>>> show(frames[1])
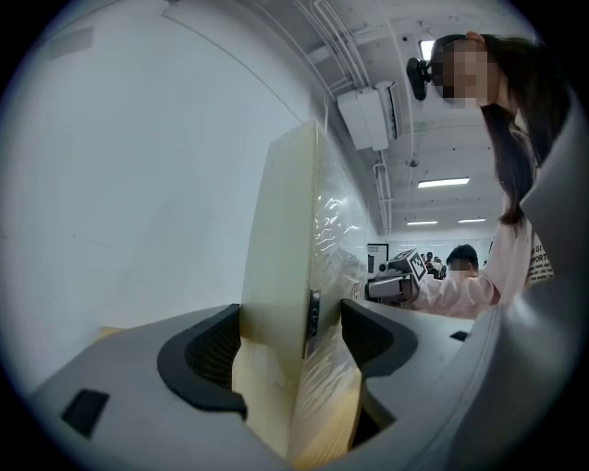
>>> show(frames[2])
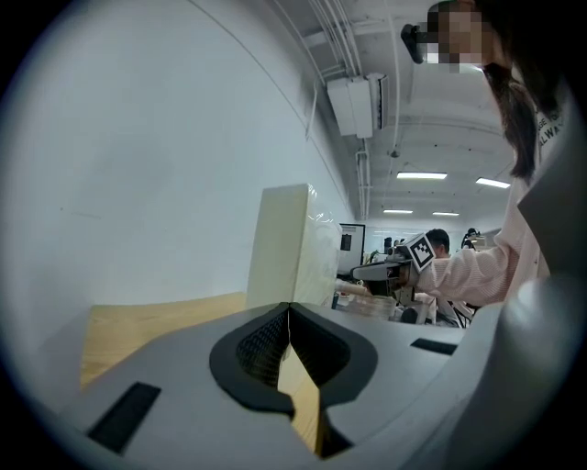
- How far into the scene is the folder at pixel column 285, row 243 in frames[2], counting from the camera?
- 13.1 cm
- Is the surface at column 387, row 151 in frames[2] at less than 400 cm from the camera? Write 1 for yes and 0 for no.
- 1
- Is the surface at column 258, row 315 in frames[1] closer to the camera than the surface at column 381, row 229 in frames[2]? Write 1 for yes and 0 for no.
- 1
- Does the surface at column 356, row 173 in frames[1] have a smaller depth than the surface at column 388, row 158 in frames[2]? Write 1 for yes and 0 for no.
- 1
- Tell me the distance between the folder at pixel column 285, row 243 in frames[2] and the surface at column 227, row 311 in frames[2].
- 46.8 cm
